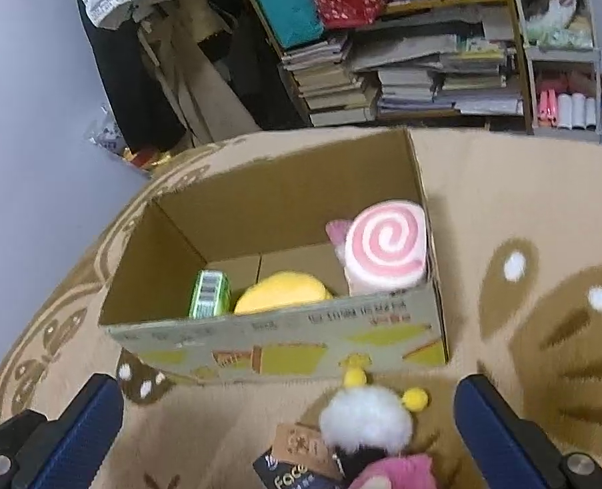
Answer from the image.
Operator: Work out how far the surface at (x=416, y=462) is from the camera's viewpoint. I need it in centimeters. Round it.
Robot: about 20 cm
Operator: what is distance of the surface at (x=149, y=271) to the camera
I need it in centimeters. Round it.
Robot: about 35 cm
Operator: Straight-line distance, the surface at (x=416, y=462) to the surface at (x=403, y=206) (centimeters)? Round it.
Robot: about 17 cm
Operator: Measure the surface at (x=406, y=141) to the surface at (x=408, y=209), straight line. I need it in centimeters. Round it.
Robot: about 6 cm
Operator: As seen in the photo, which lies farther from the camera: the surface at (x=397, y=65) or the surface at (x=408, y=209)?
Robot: the surface at (x=397, y=65)
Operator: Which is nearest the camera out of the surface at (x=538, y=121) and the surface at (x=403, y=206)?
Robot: the surface at (x=403, y=206)
